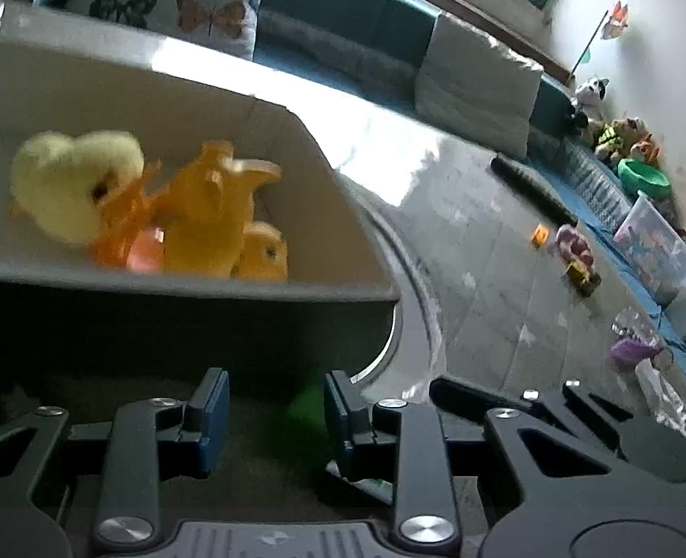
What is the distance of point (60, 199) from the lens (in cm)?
21.8

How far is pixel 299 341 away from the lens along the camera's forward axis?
24.9 cm

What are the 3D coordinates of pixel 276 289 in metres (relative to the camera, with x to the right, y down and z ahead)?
(-0.028, 0.005, 0.217)

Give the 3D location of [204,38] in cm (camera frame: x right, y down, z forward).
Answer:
(-40.0, -71.9, 138.8)

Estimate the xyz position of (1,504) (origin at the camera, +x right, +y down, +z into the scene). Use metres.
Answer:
(-0.047, 0.033, 0.056)

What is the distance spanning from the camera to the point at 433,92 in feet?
6.47

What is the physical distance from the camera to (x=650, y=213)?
1.82 m

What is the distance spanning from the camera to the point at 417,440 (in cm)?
9.0

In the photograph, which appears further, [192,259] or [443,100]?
[443,100]

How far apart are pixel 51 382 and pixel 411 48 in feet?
6.63

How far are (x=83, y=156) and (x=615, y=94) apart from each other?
2.71 m

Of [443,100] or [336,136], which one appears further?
[443,100]

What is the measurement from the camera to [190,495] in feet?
0.66

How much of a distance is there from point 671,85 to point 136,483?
2657mm

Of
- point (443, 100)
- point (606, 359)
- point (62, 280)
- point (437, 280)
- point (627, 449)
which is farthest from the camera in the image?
point (443, 100)

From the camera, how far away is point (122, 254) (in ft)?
0.79

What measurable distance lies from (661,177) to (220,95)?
2268 millimetres

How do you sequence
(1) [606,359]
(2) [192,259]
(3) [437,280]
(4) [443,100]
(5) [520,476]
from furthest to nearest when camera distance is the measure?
(4) [443,100] > (1) [606,359] > (3) [437,280] > (2) [192,259] > (5) [520,476]

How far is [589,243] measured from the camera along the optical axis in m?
0.70

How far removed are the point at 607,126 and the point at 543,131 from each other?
0.34 metres

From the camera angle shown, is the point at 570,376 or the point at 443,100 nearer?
the point at 570,376

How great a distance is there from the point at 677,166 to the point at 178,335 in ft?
7.95

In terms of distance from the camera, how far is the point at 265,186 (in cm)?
38.3
